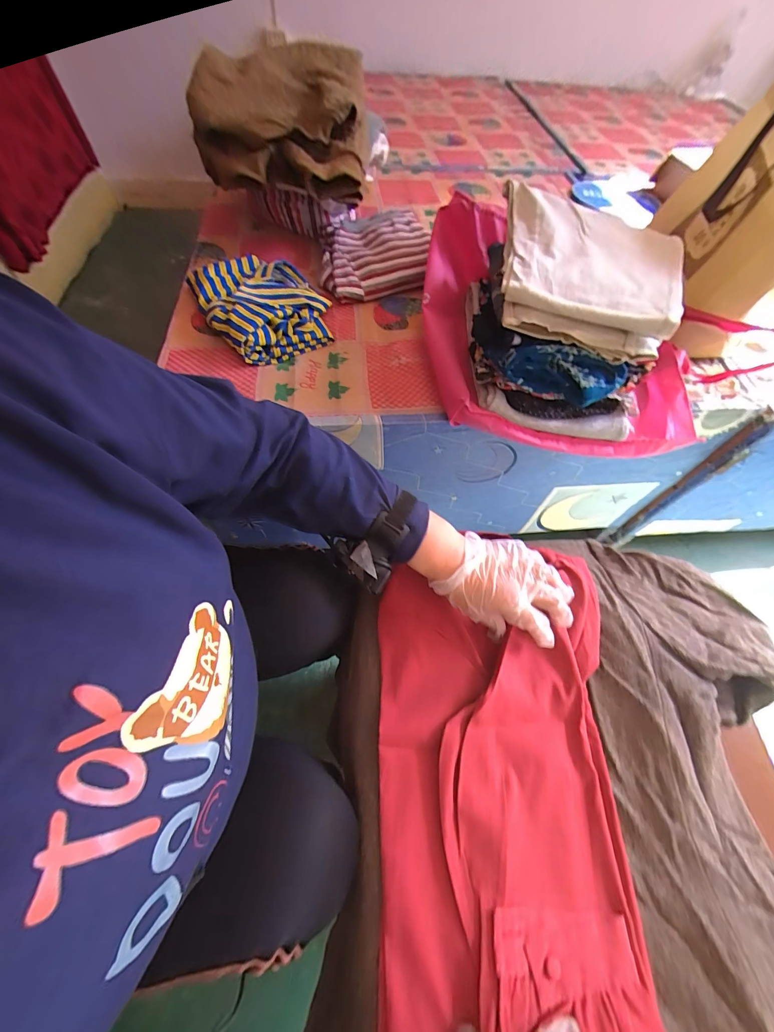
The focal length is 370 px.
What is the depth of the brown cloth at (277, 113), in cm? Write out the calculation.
Edge pixels: (188, 112), (366, 112)
True size ≈ 32.5 cm
Size in the image = 366 - 188 = 178 px
Depth = focal length × true size / size in the image = 370 × 32.5 / 178 = 67.6 cm
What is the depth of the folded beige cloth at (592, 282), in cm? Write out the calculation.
Edge pixels: (503, 249), (684, 310)
True size ≈ 25.0 cm
Size in the image = √((684 - 503)² + (310 - 249)²) = 191 px
Depth = focal length × true size / size in the image = 370 × 25.0 / 191 = 48.4 cm
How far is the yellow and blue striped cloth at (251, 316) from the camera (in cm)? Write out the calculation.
Edge pixels: (198, 305), (331, 305)
True size ≈ 22.6 cm
Size in the image = 331 - 198 = 133 px
Depth = focal length × true size / size in the image = 370 × 22.6 / 133 = 62.9 cm
